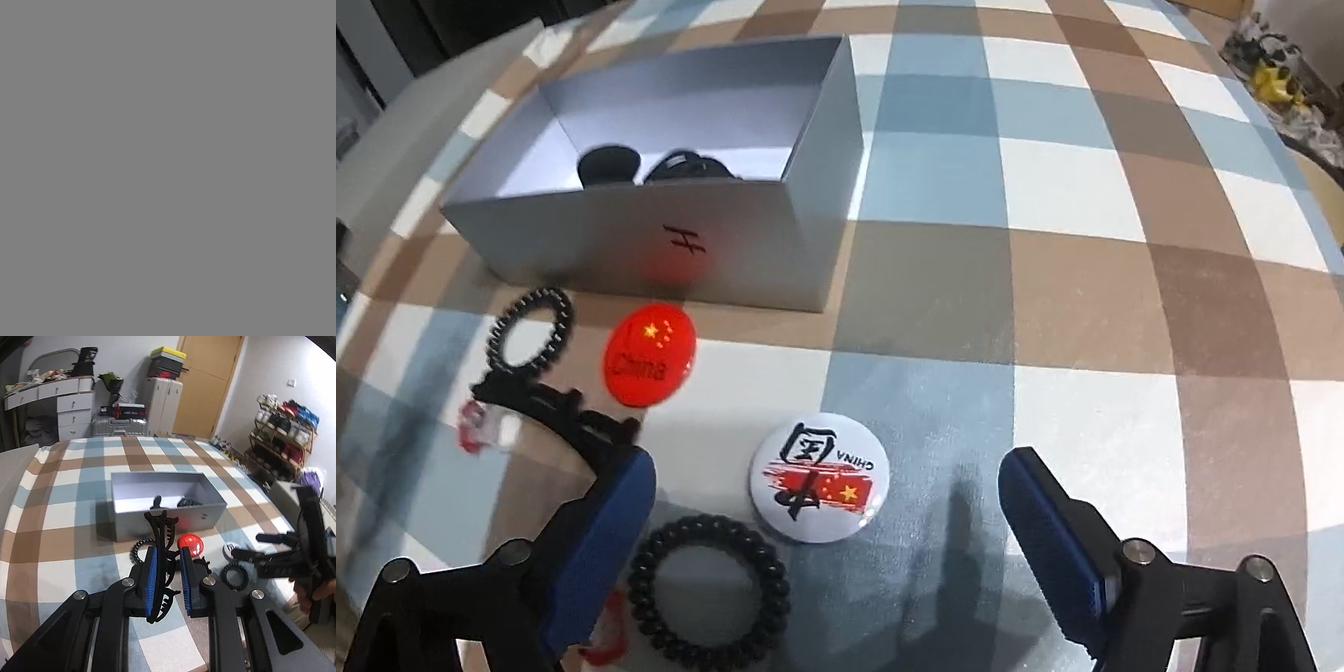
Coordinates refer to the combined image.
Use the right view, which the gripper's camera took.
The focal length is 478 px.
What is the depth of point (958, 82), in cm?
24.9
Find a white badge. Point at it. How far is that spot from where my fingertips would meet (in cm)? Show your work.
Where the fingertips would meet: pixel (834, 451), depth ~ 12.9 cm
White badge: pixel (818, 478), depth ~ 13.7 cm
Ahead = object depth - fingertip depth = 13.7 - 12.9 = 0.8 cm
Right of the fingertips ~ -0.5 cm
Down from the fingertips ~ 1.1 cm
Distance = sqrt(ahead**2 + right**2 + down**2) = sqrt(0.8**2 + (-0.5)**2 + 1.1**2) = 1.4 cm
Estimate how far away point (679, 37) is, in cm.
35.6
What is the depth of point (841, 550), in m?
0.131
